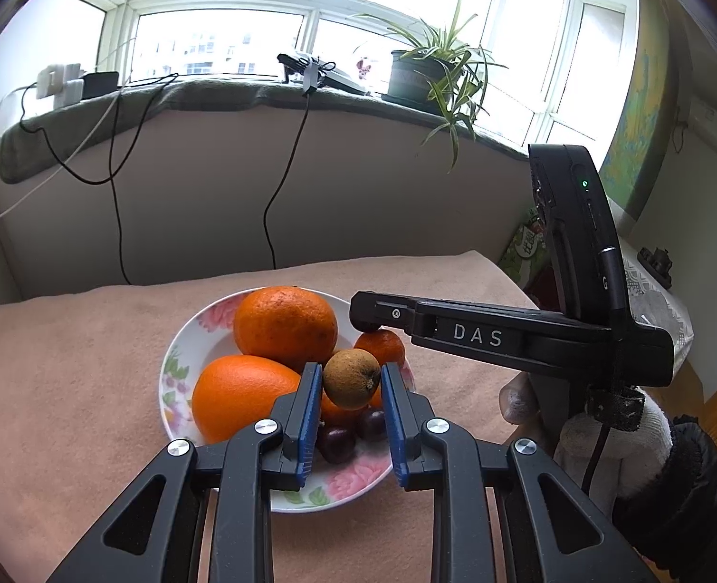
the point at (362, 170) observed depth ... 17.3 inches.
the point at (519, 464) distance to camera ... 2.4 inches.
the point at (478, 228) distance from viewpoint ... 26.4 inches.
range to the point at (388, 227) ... 21.3 inches.
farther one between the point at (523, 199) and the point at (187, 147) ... The point at (523, 199).
